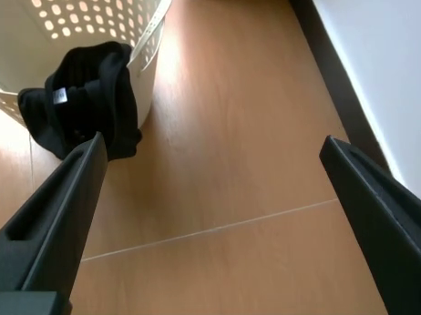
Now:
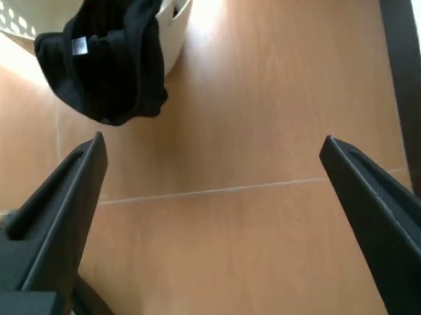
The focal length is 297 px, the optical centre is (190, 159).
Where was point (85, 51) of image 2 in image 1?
[65, 99]
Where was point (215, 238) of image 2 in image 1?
[202, 282]
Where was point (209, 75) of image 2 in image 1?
[177, 127]
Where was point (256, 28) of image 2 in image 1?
[215, 85]
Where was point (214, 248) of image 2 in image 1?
[202, 293]
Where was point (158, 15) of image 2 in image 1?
[128, 65]
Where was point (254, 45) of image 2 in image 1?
[215, 99]
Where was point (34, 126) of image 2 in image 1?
[9, 189]
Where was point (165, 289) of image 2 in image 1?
out of view
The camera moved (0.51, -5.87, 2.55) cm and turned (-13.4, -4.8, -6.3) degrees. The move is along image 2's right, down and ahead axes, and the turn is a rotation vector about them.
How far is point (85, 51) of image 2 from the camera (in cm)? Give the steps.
Match in image 1: (65, 99)
Lens distortion: small
With the camera's turn undone = (65, 99) rotated by (13.4, 4.8, 6.3) degrees = (96, 12)
Parallax in y = 12 - 51 = -39 px
Pixels from centre = 12 - 159 = -147 px
Depth = (focal length · move down - pixels from centre · move ahead) / parallax = (297 · (-5.87) - (-147) · 2.55) / (-39) = (-1743.39 - (-374.85)) / (-39) = -1368.54 / (-39) = 35.1 cm
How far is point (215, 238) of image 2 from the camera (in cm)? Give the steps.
Match in image 1: (202, 282)
Lens distortion: small
With the camera's turn undone = (202, 282) rotated by (13.4, 4.8, 6.3) degrees = (216, 209)
Parallax in y = 209 - 238 = -29 px
Pixels from centre = 209 - 159 = 50 px
Depth = (focal length · move down - pixels from centre · move ahead) / parallax = (297 · (-5.87) - 50 · 2.55) / (-29) = (-1743.39 - 127.5) / (-29) = -1870.89 / (-29) = 64.5 cm
